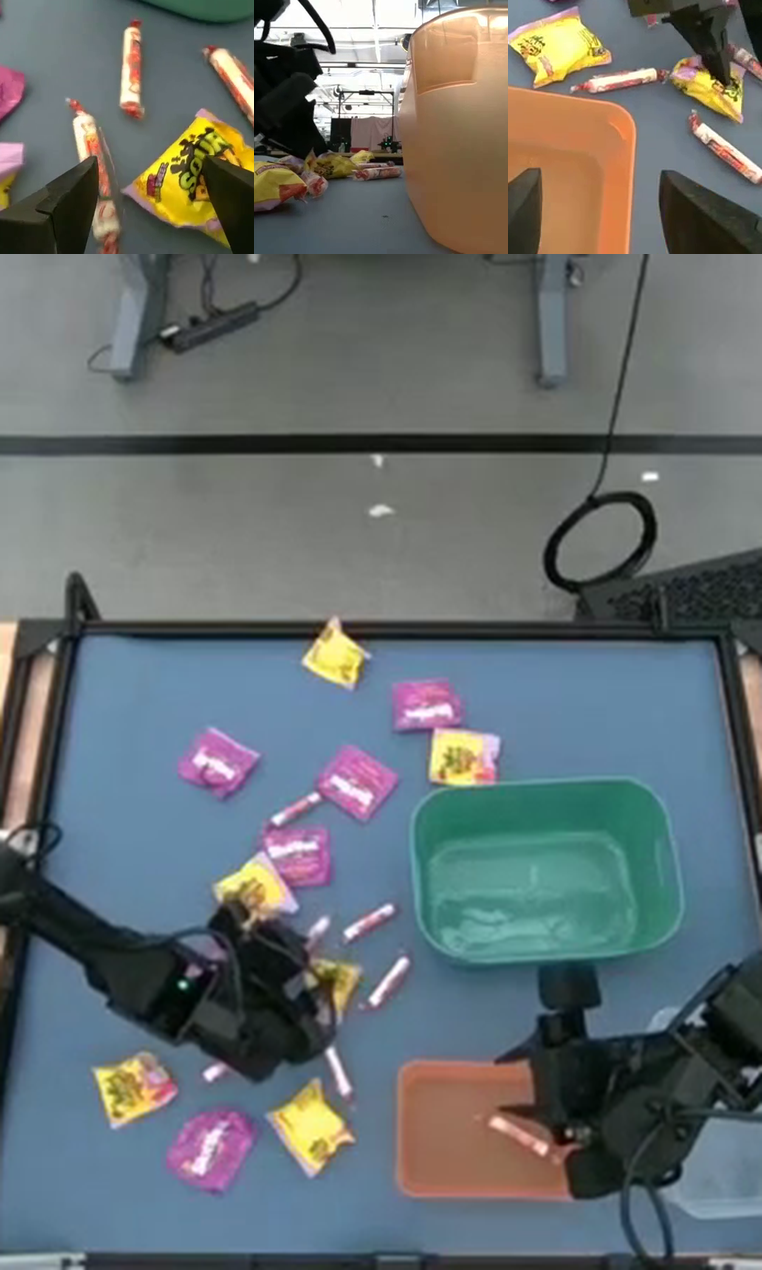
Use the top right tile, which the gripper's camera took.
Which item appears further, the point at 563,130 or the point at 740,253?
the point at 563,130

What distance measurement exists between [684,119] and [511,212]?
10.33 inches

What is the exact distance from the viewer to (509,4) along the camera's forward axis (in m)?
0.34

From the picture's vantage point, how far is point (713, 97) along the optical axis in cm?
32.4

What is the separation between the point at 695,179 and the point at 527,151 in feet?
0.45

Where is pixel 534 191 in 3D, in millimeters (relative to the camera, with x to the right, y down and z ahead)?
(-25, 16, 85)

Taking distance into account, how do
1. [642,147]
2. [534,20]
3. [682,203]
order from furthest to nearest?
[534,20], [642,147], [682,203]

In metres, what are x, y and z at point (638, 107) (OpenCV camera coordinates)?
(0.001, -0.017, 0.317)

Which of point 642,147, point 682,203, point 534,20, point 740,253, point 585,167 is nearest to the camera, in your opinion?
point 740,253

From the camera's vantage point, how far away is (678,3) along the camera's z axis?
26.0 centimetres

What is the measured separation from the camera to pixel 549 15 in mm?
342

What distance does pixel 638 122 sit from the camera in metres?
0.31

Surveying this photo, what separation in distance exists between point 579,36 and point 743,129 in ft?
0.55

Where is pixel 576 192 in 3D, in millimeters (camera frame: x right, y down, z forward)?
(-44, 50, 265)

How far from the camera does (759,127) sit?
0.34 meters

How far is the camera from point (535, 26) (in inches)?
12.25

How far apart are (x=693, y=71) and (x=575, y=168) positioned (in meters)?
0.14

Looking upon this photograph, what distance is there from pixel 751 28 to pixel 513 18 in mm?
226

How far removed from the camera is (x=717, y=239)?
0.08m

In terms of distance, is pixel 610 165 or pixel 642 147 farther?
pixel 642 147

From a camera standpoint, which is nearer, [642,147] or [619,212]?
[619,212]

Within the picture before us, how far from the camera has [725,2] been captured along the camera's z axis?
0.28 m

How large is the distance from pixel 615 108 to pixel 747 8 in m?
0.19
